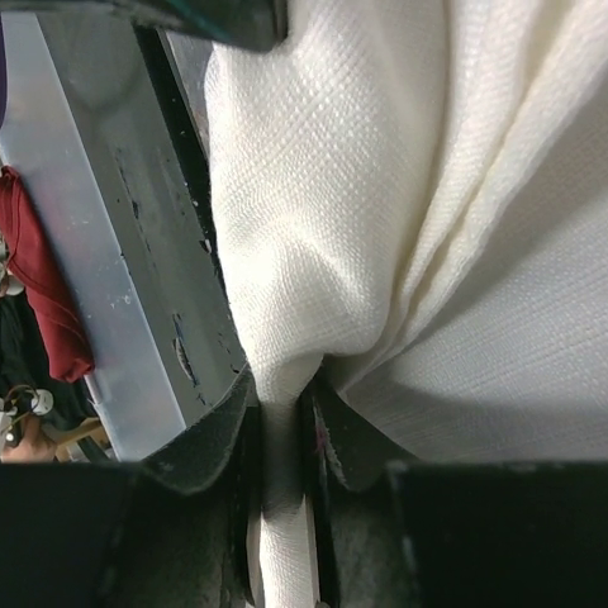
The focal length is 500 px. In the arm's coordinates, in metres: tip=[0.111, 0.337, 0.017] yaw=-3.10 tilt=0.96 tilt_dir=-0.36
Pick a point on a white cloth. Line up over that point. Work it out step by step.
White cloth: pixel (457, 212)
Going straight down, the gripper lands at: (312, 360)
Gap right in the picture ≈ 0.045 m
Gap up in the picture ≈ 0.062 m
Picture right, in the arm's axes = (cos(yaw), sin(yaw)) = (cos(-3.10), sin(-3.10)) = (-0.999, -0.042)
Picture up, in the arm's axes = (-sin(yaw), cos(yaw)) = (0.042, -0.999)
Move = gap right · picture right + gap up · picture up = 0.045 · (-0.999, -0.042) + 0.062 · (0.042, -0.999) = (-0.042, -0.064) m
New position = tip + move = (0.111, 0.337) + (-0.042, -0.064) = (0.069, 0.273) m
Distance to move = √((-0.042)² + (-0.064)²) = 0.077 m
Already lined up (within 0.02 m)? 0.077 ≥ 0.02, so no
